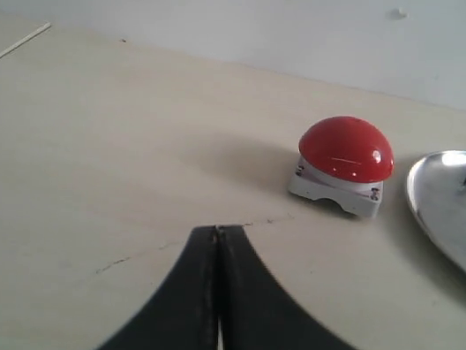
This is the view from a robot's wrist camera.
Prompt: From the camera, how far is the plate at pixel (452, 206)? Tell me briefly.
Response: About 45.4 cm.

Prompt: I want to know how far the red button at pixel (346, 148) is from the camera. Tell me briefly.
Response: 40.6 cm or so.

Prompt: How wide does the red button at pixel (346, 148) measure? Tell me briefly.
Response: It measures about 8.7 cm.

